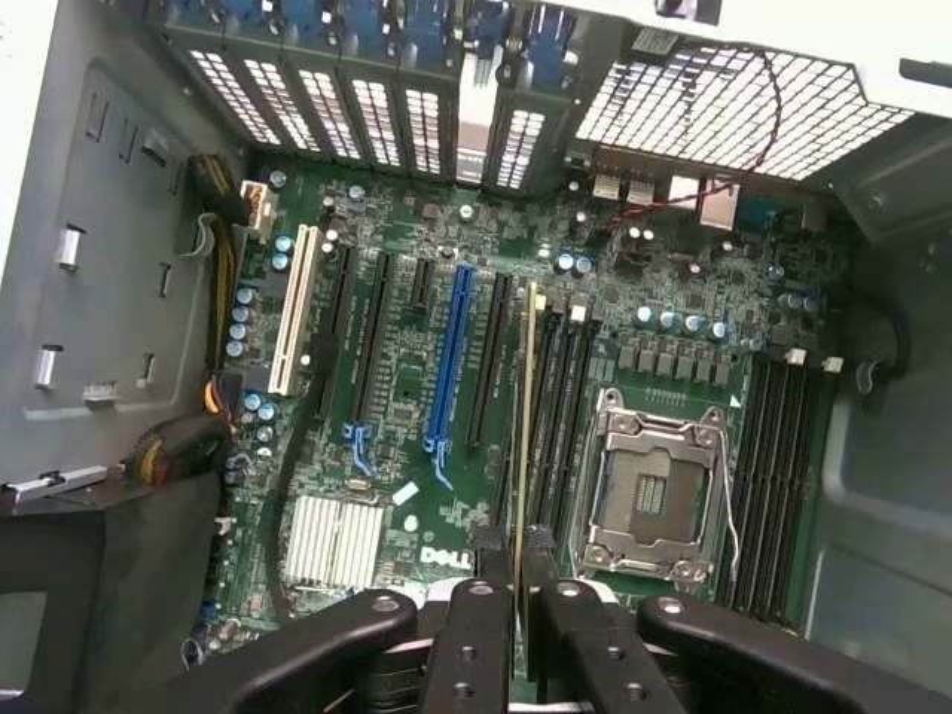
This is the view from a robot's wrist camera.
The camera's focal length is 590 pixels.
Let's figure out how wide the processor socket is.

approximately 0.077 m

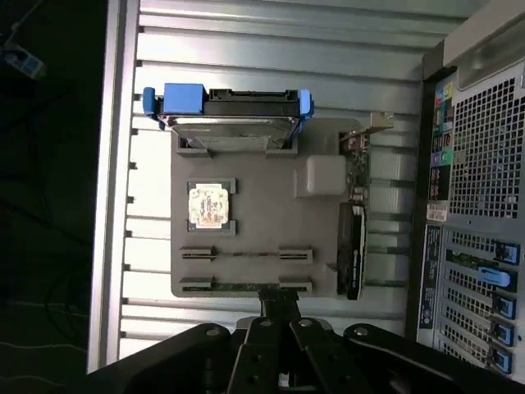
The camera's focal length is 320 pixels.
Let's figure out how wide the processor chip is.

approximately 0.043 m

